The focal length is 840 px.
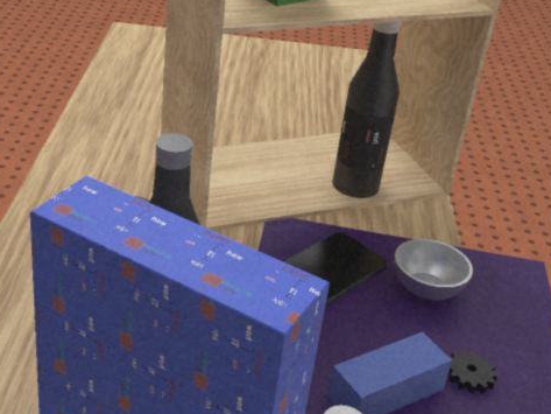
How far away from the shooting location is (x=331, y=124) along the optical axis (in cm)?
122.7

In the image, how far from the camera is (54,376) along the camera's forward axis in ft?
1.928

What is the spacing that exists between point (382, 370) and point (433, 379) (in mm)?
55

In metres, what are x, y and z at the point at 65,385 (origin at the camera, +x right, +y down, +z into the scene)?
(-0.146, 0.124, 0.585)

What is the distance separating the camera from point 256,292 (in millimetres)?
481

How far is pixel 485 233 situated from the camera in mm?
2524

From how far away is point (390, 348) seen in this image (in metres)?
0.797

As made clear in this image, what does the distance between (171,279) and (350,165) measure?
1.919 ft

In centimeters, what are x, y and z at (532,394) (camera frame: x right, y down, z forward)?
(24.0, 17.5, 82.5)

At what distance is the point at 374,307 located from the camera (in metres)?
0.900

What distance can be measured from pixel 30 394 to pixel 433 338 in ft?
1.303

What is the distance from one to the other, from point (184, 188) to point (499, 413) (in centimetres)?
35.9

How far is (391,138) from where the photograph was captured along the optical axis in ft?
3.929

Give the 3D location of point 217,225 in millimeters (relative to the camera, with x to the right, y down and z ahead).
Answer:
(-68, 22, 979)

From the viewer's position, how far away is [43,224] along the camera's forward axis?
20.37 inches

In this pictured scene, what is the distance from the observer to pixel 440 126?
1.085 m
